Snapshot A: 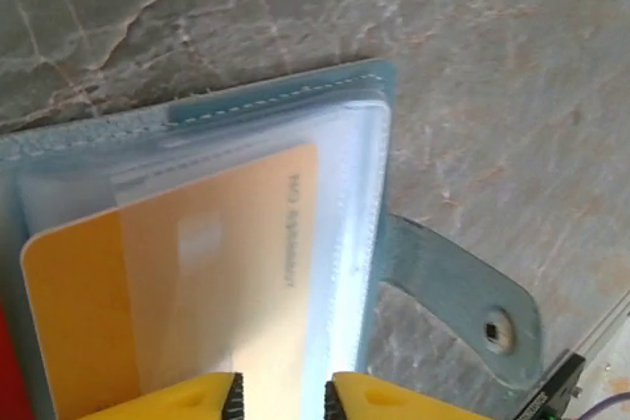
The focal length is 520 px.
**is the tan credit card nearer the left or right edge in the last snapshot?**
Left.

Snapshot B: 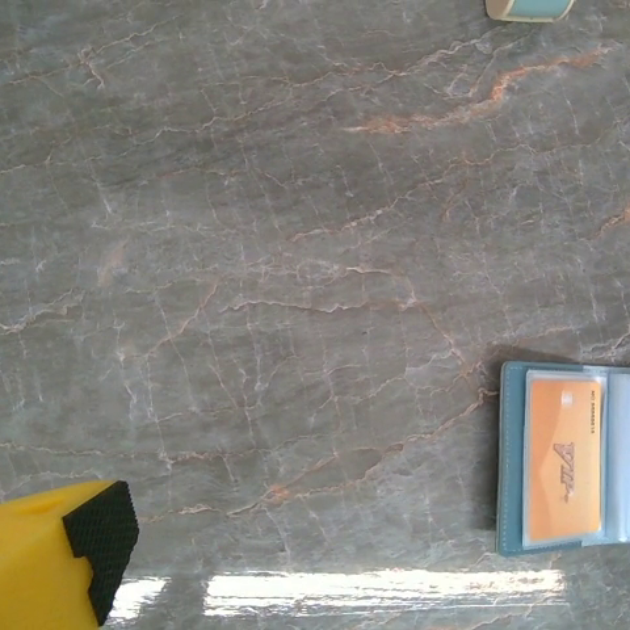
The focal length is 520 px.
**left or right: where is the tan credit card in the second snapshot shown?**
Right.

